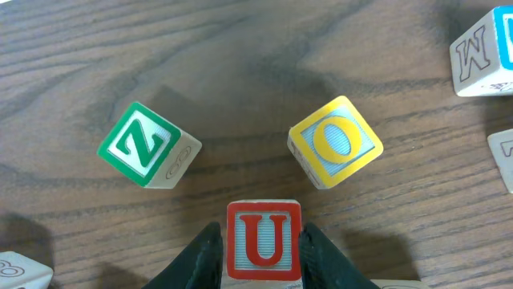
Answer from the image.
> Suppose something hits the cube at x=482, y=49 on the side next to the block at x=148, y=148. Does the cube at x=482, y=49 move right or left in the image? Format: JSON
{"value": "right"}
> Which side of the cube at x=482, y=49, left or right, should a spoon go if it must sit between the cube at x=482, y=49 and the block at x=148, y=148 in the picture? Format: JSON
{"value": "left"}
